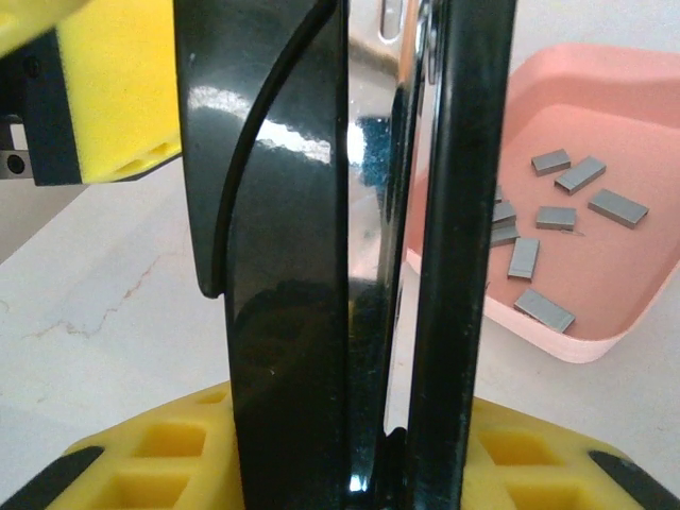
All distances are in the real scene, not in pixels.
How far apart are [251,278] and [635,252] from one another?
228 millimetres

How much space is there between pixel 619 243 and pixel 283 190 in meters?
0.23

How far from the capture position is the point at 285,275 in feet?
0.21

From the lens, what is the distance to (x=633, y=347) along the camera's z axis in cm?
19.3

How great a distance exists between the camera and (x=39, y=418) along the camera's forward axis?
0.991 feet

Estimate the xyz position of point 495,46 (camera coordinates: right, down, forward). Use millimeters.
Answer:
(17, -23, 46)

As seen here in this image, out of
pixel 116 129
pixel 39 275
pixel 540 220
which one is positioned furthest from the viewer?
pixel 39 275

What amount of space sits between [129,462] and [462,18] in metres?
0.07

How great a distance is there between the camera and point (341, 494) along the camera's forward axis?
0.07 meters

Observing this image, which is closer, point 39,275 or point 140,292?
point 140,292

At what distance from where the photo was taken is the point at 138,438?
0.07m

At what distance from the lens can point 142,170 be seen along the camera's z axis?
4.82 inches

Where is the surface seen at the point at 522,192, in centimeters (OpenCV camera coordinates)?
(11.6, -3.9, 26.2)

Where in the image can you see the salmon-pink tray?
[595, 340]

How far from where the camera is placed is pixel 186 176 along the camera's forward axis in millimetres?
61

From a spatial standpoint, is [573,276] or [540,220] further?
[540,220]

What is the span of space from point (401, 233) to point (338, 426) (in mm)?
32

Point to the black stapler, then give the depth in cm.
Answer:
(288, 266), 6.3 cm

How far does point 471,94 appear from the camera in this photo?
0.155 ft

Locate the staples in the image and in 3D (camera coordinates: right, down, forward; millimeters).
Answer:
(553, 218), at (124, -21, 239)
